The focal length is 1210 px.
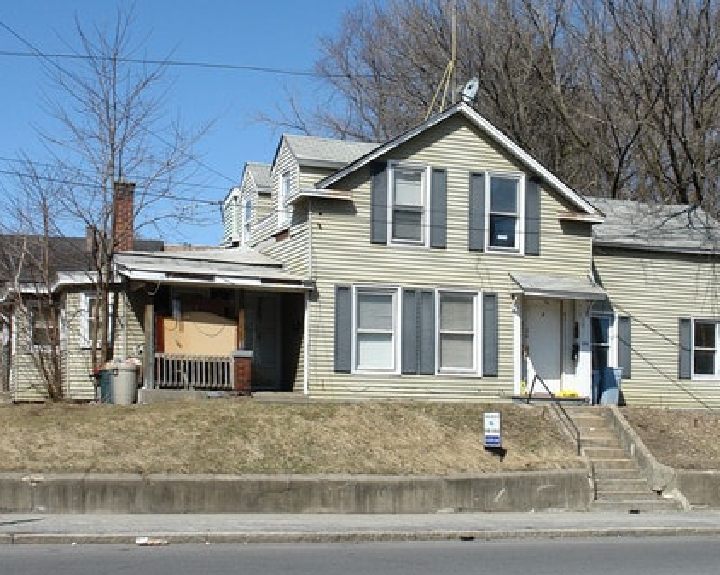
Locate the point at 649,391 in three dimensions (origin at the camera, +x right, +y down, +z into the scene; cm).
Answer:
(728, 262, 3044)

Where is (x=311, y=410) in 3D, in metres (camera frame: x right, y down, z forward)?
(-0.94, 2.38, 23.74)

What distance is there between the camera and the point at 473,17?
1756 inches

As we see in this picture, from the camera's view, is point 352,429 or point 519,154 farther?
point 519,154

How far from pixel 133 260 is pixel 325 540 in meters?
10.9

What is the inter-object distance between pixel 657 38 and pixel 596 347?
49.4 ft

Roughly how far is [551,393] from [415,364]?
12.1ft

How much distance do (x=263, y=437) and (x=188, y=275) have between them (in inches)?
200

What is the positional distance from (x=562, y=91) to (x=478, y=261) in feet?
57.8

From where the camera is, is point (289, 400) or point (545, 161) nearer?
point (289, 400)

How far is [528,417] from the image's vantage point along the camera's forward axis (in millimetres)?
25445

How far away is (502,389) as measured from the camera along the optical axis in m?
28.0

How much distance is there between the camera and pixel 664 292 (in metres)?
30.9

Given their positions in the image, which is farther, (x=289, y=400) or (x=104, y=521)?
(x=289, y=400)

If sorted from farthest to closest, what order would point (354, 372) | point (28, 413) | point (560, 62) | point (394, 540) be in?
point (560, 62), point (354, 372), point (28, 413), point (394, 540)

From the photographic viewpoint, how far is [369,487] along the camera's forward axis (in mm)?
20314

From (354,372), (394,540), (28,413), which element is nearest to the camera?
(394,540)

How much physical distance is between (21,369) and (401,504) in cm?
1312

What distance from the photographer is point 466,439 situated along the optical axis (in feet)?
78.0

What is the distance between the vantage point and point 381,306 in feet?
89.9

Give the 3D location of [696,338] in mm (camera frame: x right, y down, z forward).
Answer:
(8859, 1350, 31671)

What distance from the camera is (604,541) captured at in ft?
59.0

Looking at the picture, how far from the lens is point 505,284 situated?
28.4 m
